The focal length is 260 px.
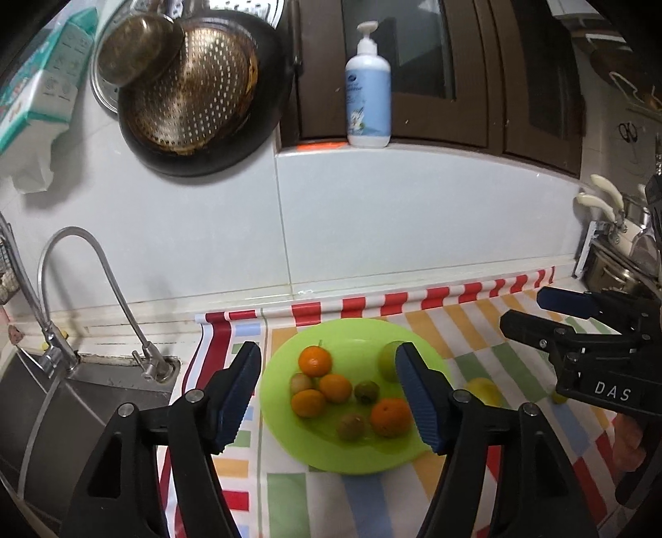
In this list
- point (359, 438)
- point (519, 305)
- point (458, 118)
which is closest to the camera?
point (359, 438)

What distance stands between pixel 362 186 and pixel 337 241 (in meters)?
0.08

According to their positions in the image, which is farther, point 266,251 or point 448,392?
point 266,251

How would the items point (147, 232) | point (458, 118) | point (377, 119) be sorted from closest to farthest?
1. point (377, 119)
2. point (147, 232)
3. point (458, 118)

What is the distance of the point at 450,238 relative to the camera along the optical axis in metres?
0.37

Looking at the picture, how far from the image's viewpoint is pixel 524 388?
239 mm

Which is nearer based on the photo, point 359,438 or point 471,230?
point 359,438

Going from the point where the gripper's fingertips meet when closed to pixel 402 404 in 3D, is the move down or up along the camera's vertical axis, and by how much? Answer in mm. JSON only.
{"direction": "down", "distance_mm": 86}

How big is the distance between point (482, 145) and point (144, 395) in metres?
0.70

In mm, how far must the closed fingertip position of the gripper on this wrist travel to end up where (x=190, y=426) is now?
83

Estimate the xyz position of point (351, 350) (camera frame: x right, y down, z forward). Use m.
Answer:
(0.032, 0.092, 0.327)

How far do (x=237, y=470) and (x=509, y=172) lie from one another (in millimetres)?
551

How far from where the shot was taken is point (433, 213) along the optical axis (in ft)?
1.12

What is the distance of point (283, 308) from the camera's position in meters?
0.36

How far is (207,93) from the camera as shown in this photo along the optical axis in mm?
187

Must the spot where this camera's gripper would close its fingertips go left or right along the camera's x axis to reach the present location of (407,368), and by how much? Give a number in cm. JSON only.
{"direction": "right", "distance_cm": 3.4}

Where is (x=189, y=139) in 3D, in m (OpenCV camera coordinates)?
(-0.150, -0.154, 0.214)

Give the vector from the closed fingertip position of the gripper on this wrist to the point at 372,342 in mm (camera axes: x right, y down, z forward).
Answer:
(60, 47, 202)

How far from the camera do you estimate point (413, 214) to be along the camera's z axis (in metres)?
0.34

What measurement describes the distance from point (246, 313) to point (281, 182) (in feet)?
0.63

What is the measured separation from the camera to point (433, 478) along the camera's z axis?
17.4cm

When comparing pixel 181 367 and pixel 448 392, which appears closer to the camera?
pixel 448 392

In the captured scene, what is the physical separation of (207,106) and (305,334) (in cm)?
30.8

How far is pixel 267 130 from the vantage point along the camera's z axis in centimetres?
24.9

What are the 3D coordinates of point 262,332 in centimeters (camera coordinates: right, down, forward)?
(-10.1, 8.0, 37.6)

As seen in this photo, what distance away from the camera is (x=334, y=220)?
1.088ft

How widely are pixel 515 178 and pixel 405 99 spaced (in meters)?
0.23
